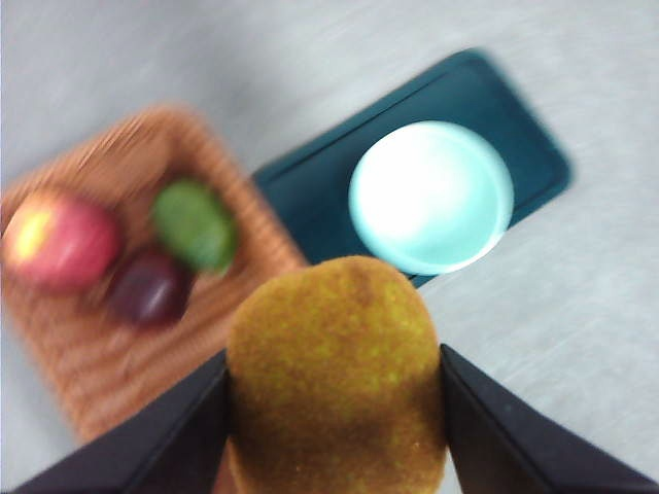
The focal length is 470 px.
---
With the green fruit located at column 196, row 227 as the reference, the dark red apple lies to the left in the picture.
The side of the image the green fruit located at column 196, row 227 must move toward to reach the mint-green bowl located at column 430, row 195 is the right.
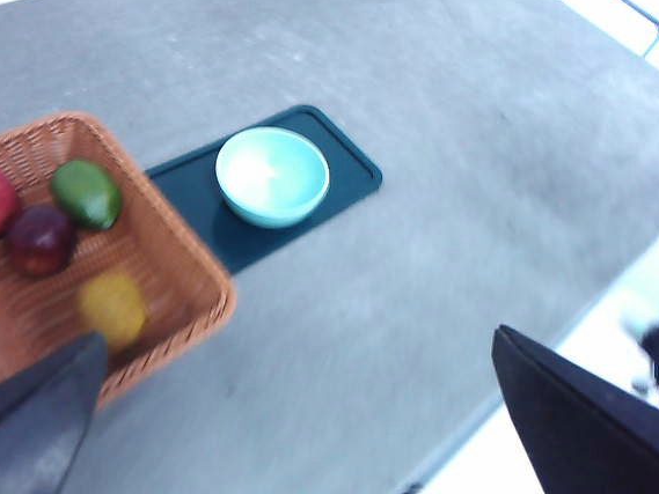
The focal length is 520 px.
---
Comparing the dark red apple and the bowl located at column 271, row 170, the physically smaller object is the dark red apple.
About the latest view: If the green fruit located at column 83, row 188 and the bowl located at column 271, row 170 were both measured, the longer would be the bowl.
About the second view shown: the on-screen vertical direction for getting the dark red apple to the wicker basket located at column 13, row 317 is down
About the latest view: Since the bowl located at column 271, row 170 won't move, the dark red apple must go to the right in the image to meet it.
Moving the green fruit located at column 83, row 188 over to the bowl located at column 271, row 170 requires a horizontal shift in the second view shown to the right.
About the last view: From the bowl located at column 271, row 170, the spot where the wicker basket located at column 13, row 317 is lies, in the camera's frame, 0.222 m to the left, 0.145 m down and 0.144 m back.
